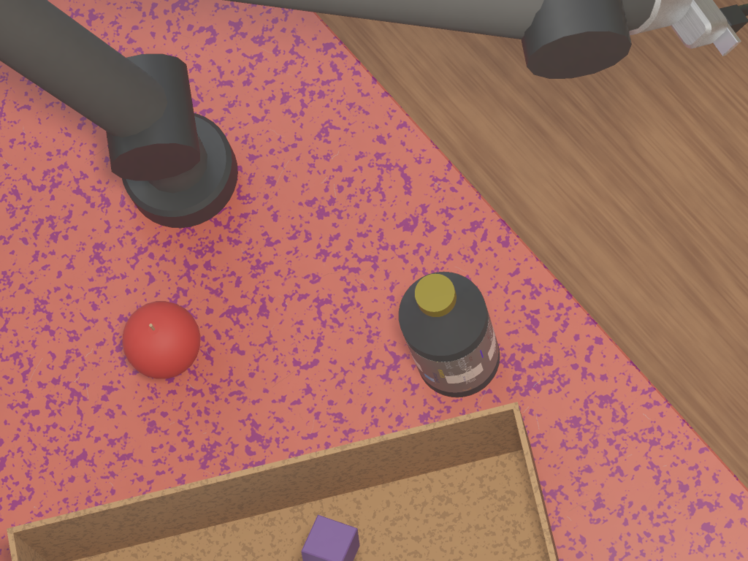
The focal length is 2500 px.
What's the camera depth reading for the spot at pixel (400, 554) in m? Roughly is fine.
Approx. 2.0m.
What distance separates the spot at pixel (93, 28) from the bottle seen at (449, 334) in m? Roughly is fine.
Approx. 0.5m.
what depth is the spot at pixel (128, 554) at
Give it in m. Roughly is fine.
Approx. 2.0m.
